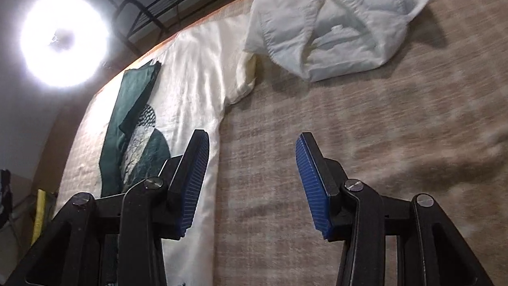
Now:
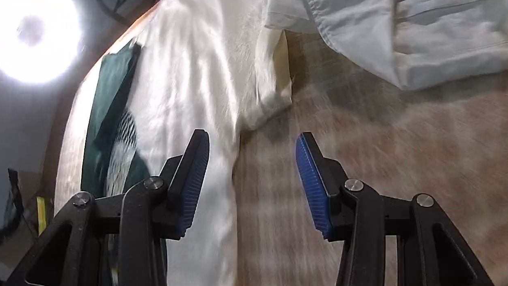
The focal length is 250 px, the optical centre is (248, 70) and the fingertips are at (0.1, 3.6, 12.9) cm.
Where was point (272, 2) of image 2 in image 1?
[247, 38]
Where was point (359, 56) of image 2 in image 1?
[286, 65]
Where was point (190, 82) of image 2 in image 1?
[197, 84]
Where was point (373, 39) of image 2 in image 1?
[292, 56]
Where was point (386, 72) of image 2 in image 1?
[298, 72]
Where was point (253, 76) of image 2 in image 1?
[235, 77]
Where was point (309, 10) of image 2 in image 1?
[265, 43]
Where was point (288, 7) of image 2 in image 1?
[255, 41]
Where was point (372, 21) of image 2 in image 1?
[294, 48]
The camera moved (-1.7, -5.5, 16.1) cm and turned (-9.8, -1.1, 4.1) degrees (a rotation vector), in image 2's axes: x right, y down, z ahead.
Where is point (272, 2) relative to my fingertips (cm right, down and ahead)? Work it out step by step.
Same point in image 1: (247, 38)
Lens distortion: small
Without the rotation = (247, 38) rotated by (9.8, 1.1, -4.1) degrees = (248, -7)
Disparity in x = 248 - 272 = -24 px
Pixels from centre = 248 - 248 = 0 px
Depth = (focal length · move right - pixels from centre · move ahead) / disparity = (250 · (-1.7) - 0 · 16.1) / (-24) = (-425 - 0) / (-24) = -425 / (-24) = 17.7 cm
Right of the camera ≈ 1.8 cm
Down from the camera ≈ -5.0 cm
From the fingertips = (right, down, depth) - fingertips = (1.8, -5.0, 17.7) - (0.1, 3.6, 12.9) = (1.7, -8.6, 4.8) cm
Between the fingers? no
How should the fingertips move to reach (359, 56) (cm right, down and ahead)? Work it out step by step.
Same point in image 1: (286, 65)
Lens distortion: too large to triangulate
Depth ≈ 14.6 cm
Right of the camera ≈ 7.0 cm
Down from the camera ≈ -0.9 cm
From the fingertips = (right, down, depth) - fingertips = (7.0, -0.9, 14.6) - (0.1, 3.6, 12.9) = (6.9, -4.5, 1.7) cm
Between the fingers? no
